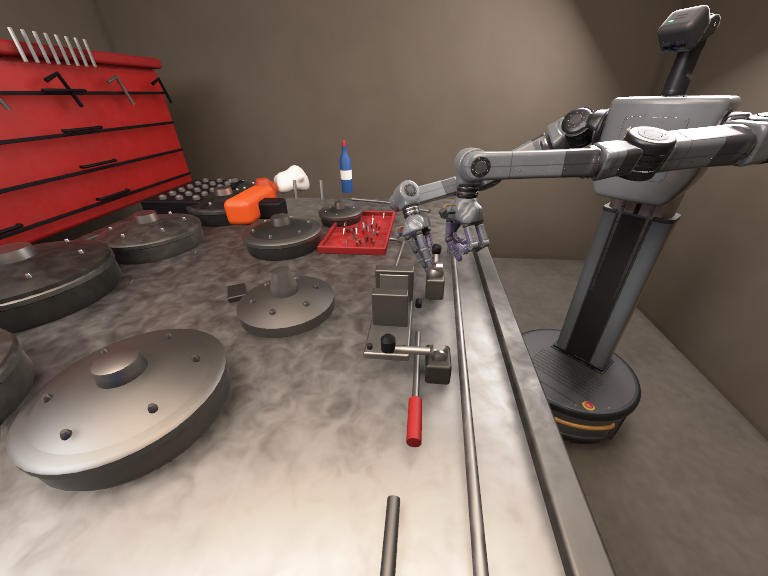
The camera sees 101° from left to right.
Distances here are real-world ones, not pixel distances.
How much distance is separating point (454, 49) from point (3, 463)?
3.036m

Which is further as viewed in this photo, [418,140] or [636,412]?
[418,140]

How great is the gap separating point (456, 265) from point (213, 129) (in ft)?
9.214

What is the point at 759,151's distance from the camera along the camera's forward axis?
0.792 meters

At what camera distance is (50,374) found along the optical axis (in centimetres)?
80.6

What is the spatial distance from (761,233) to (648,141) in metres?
1.487

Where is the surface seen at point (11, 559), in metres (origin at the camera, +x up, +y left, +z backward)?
(-0.414, 0.568, -0.481)

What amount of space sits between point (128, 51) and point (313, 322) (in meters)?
3.291

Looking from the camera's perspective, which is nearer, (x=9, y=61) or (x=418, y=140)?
(x=9, y=61)

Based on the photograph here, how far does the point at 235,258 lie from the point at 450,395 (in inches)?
42.78

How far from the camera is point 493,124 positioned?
8.502 feet

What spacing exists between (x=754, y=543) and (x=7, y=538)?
2146mm

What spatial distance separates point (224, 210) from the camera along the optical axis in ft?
5.440

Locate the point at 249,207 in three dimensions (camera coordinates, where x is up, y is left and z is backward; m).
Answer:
(0.422, 0.705, -1.652)

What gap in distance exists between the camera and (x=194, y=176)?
3119 mm

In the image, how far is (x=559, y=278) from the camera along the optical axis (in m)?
2.823

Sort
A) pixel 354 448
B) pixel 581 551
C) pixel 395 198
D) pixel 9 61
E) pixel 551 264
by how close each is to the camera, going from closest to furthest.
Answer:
pixel 581 551, pixel 354 448, pixel 395 198, pixel 9 61, pixel 551 264

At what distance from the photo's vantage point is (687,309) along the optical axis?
1.970m

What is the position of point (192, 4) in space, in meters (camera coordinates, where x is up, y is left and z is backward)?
(2.164, 1.461, -2.406)

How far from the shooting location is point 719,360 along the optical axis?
1748 mm

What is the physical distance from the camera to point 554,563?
463 millimetres

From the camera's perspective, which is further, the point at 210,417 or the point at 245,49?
the point at 245,49

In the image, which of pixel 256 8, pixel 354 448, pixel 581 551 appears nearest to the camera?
pixel 581 551
